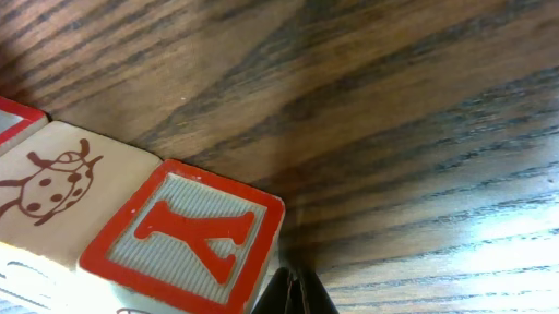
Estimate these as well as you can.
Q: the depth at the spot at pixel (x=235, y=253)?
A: 2.8 inches.
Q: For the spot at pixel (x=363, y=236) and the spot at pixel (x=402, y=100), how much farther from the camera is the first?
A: 0.9 inches.
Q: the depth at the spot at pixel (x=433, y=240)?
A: 2.9 inches.
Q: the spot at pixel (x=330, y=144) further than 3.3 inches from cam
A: No.
